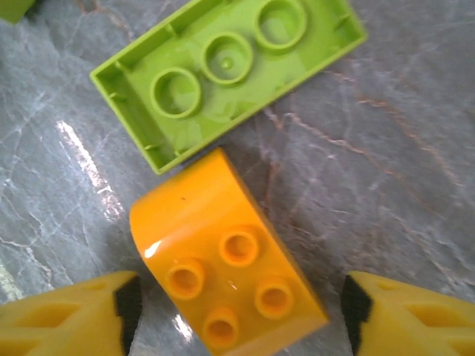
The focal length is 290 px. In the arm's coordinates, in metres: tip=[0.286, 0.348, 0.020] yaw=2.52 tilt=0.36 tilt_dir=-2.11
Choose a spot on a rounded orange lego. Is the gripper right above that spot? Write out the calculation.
Rounded orange lego: at (231, 275)
Going straight down, the gripper lands at: (241, 284)
Gap right in the image ≈ -0.003 m
Gap up in the image ≈ 0.011 m
Image right, in the arm's axes = (cos(yaw), sin(yaw)) = (cos(2.52), sin(2.52)) = (-0.813, 0.582)
Image up, in the arm's axes = (-sin(yaw), cos(yaw)) = (-0.582, -0.813)
Move = gap right × image right + gap up × image up = -0.003 × (-0.813, 0.582) + 0.011 × (-0.582, -0.813) = (-0.004, -0.011) m
Target = tip + move = (0.286, 0.348) + (-0.004, -0.011) = (0.282, 0.337) m
Distance to move = √((-0.004)² + (-0.011)²) = 0.012 m
Lined up (within 0.02 m)? 0.012 < 0.02, so yes
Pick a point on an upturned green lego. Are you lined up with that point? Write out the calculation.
Upturned green lego: at (223, 82)
Going straight down, the gripper lands at: (241, 284)
Gap right in the image ≈ -0.005 m
Gap up in the image ≈ 0.062 m
Image right, in the arm's axes = (cos(yaw), sin(yaw)) = (cos(2.52), sin(2.52)) = (-0.813, 0.582)
Image up, in the arm's axes = (-sin(yaw), cos(yaw)) = (-0.582, -0.813)
Move = gap right × image right + gap up × image up = -0.005 × (-0.813, 0.582) + 0.062 × (-0.582, -0.813) = (-0.032, -0.053) m
Target = tip + move = (0.286, 0.348) + (-0.032, -0.053) = (0.254, 0.295) m
Distance to move = √((-0.032)² + (-0.053)²) = 0.062 m
Lined up (within 0.02 m)? 0.062 ≥ 0.02, so no
